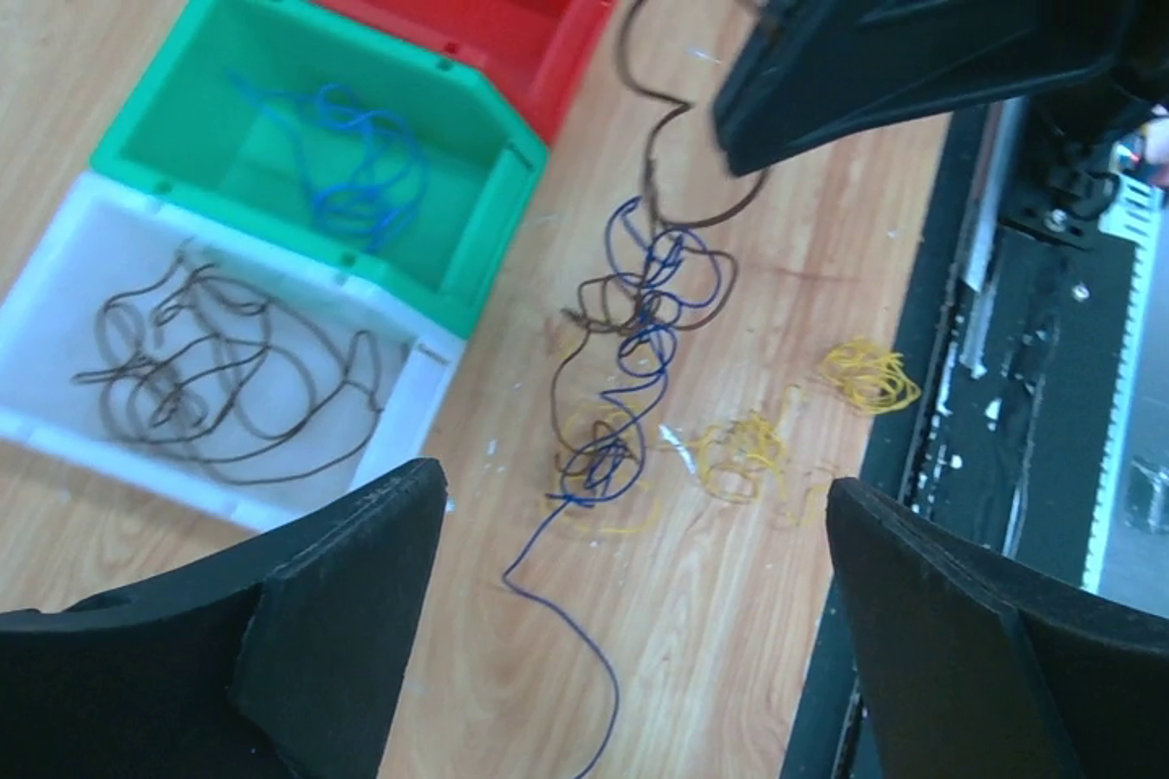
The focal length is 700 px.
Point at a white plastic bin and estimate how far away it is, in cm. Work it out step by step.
Position in the image: (114, 239)
Edges: (157, 492), (257, 238)
Size in pixels = sqrt((257 - 157)^2 + (492 - 238)^2) = 273 px
True size ≈ 12.0 cm
Depth = focal length * true size / size in pixels = 700 * 12.0 / 273 = 30.8 cm
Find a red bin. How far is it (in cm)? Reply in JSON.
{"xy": [525, 41], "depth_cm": 44.2}
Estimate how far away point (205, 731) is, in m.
0.068
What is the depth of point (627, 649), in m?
0.387
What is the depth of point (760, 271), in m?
0.440
